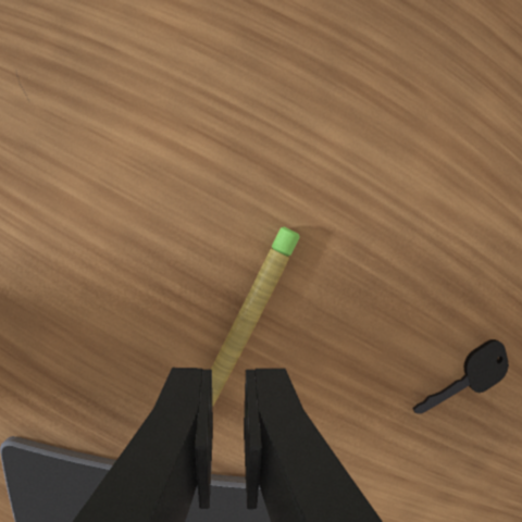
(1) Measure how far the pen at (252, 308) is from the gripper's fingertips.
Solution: 6.4 cm
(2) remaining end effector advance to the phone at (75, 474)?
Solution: 4.8 cm
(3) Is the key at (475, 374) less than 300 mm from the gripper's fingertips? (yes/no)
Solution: yes
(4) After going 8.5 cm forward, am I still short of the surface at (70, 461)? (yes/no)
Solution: no
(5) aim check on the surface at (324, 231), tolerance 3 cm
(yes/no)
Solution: no
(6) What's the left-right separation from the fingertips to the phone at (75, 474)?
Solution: 7.7 cm to the left
